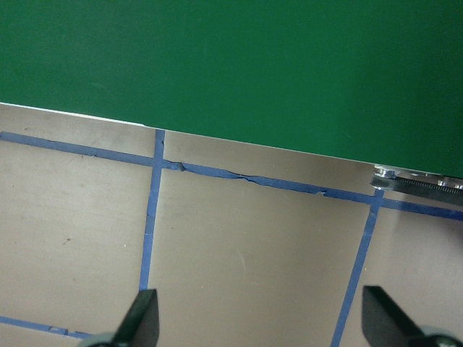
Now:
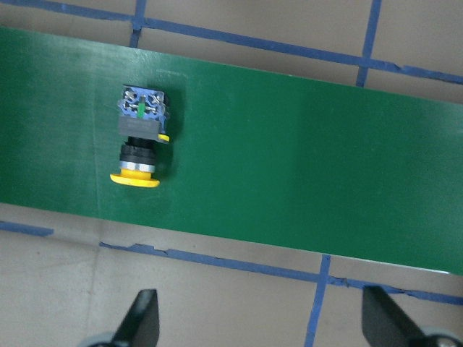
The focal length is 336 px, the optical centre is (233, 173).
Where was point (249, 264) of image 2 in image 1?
[82, 147]
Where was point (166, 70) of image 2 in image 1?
out of view
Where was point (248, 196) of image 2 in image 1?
[22, 56]
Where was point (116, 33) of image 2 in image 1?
out of view
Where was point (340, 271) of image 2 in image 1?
[174, 155]
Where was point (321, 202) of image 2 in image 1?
[98, 62]
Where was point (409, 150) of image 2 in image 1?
out of view
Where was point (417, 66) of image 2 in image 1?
out of view
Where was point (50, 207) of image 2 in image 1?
out of view
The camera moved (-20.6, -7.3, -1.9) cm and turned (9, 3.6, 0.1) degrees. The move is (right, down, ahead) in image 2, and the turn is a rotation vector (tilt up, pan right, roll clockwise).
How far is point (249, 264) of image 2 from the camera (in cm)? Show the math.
In image 1: (82, 147)
Lens distortion: small
Corrected for the turn = (82, 147) rotated by (-9, -3.6, -0.1) degrees = (56, 200)
Disparity in x = 56 - 249 = -193 px
Pixels from centre = 56 - 233 = -177 px
Depth = (focal length * move right - pixels from centre * move ahead) / disparity = (336 * (-20.6) - (-177) * (-1.9)) / (-193) = (-6921.6 - 336.3) / (-193) = -7257.9 / (-193) = 37.6 cm
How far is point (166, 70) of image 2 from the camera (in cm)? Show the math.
In image 1: out of view, so can't triangulate
Depth by eye ≈ 29.0 cm
